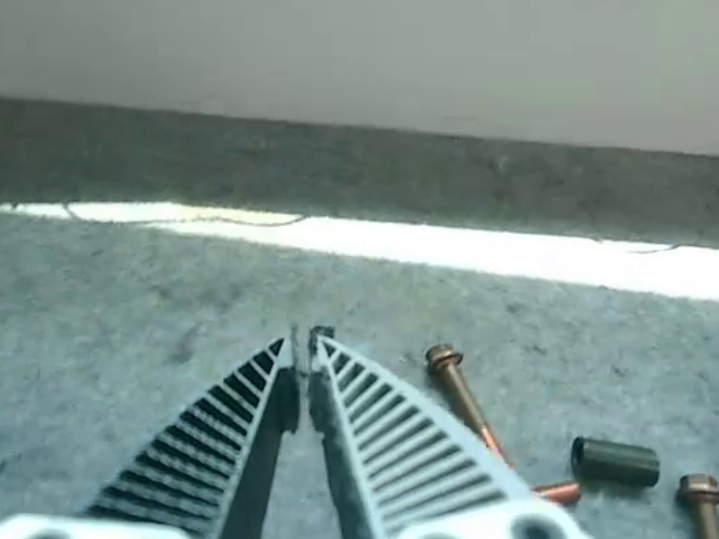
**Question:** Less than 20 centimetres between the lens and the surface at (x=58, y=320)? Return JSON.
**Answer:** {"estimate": false}

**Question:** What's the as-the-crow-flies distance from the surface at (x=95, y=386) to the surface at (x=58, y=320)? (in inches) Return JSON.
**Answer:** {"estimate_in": 2.0}

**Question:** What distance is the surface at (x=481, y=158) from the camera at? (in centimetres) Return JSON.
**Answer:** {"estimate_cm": 46.9}

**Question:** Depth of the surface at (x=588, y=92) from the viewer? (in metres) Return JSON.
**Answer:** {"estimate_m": 0.464}

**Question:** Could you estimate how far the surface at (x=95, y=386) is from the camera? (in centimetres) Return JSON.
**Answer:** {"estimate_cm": 30.3}

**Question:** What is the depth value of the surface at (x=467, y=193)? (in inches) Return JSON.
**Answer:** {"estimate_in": 17.3}

